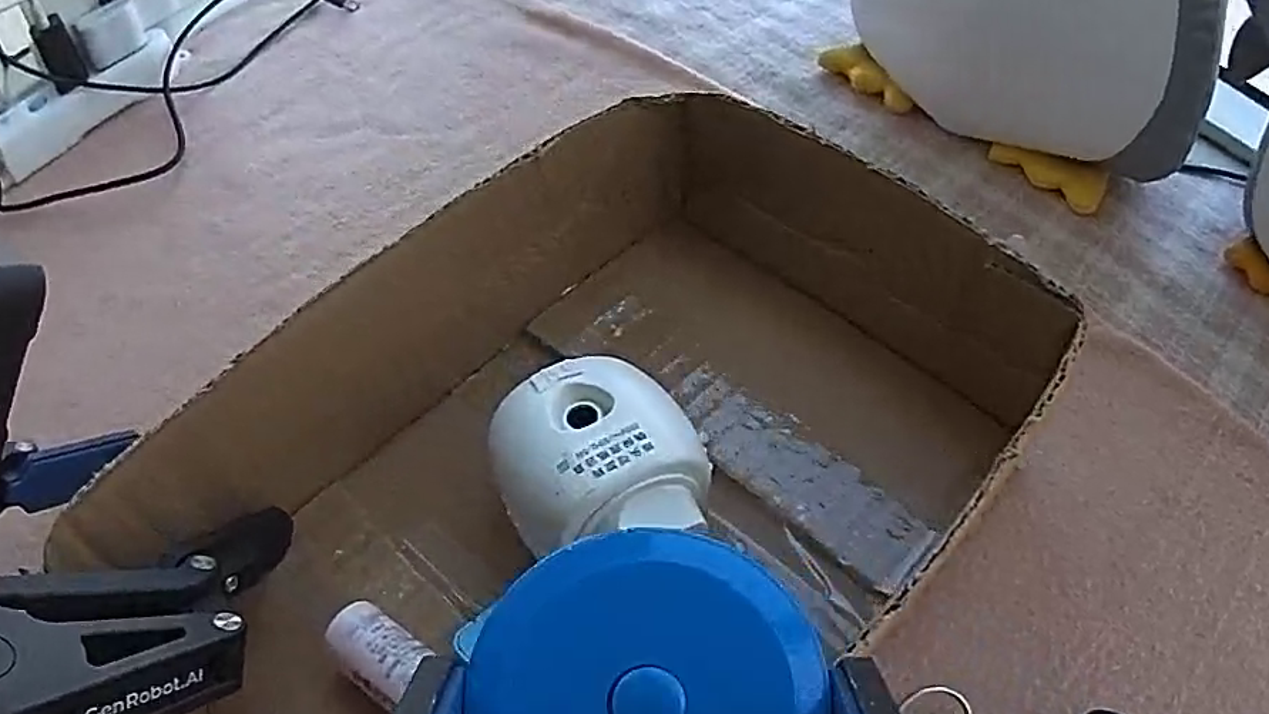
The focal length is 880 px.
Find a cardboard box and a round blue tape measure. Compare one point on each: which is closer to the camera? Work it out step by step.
Cardboard box: at (865, 358), depth: about 29.0 cm
Round blue tape measure: at (643, 686), depth: about 11.0 cm
Depths: 11.0 < 29.0
Closer: round blue tape measure
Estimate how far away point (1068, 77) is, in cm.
31.1
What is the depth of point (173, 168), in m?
0.382
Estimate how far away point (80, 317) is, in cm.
32.9
